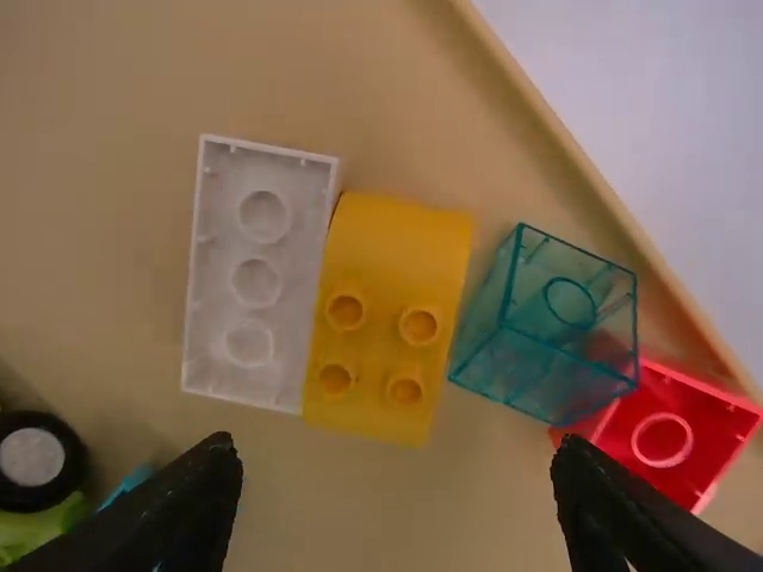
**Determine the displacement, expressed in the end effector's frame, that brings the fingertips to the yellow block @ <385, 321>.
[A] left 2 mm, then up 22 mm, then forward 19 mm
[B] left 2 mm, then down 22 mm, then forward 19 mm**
[A]

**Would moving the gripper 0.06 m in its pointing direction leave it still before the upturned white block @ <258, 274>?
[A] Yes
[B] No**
[B]

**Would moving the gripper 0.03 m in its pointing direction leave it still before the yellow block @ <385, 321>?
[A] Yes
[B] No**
[B]

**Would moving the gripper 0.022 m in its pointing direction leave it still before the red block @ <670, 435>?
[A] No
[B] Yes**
[A]

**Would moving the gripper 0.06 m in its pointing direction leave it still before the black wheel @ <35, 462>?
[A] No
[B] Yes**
[A]

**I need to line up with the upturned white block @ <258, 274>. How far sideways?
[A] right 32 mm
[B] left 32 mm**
[B]

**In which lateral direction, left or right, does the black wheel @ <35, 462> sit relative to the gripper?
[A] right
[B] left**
[B]

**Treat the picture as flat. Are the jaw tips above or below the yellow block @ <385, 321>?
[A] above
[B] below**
[B]

